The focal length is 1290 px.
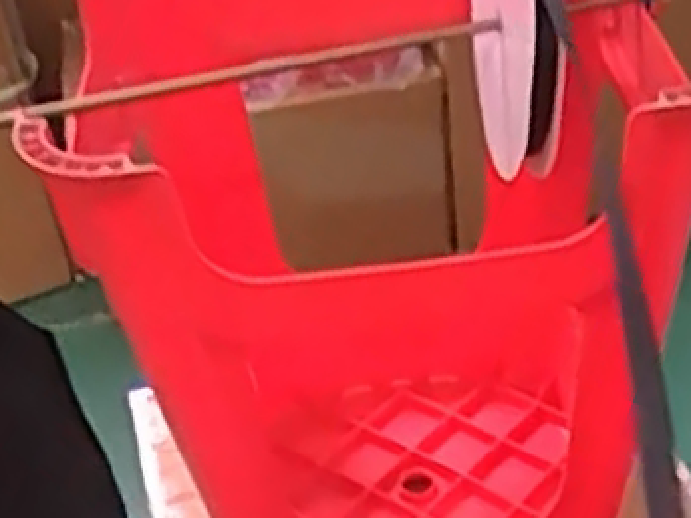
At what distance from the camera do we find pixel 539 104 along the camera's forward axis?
79.1 cm

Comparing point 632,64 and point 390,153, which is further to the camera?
point 390,153

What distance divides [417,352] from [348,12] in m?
0.320

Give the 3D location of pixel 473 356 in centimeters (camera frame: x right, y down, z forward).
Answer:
(10.8, 8.2, 108.2)

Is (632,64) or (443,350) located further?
(443,350)

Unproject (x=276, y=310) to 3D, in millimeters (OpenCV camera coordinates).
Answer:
(-34, 26, 658)

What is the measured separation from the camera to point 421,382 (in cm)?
111.5

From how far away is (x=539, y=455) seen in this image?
1.052m

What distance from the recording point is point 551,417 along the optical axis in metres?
1.050

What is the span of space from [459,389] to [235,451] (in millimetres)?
359

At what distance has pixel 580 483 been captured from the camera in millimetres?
855

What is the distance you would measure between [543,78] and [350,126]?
930 mm

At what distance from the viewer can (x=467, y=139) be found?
1621 millimetres

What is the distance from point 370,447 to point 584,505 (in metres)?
0.241

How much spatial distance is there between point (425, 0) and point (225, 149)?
181mm

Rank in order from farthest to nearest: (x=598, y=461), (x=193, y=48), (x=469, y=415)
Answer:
(x=469, y=415) → (x=193, y=48) → (x=598, y=461)

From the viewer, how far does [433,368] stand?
1.107 meters

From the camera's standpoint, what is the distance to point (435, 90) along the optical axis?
1625mm

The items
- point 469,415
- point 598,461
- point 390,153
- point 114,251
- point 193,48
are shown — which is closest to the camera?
point 114,251

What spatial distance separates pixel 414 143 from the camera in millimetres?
1670

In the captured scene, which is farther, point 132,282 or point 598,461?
point 598,461

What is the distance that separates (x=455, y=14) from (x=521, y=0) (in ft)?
0.353

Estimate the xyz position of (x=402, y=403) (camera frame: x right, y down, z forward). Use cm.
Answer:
(4.8, 12.3, 109.6)
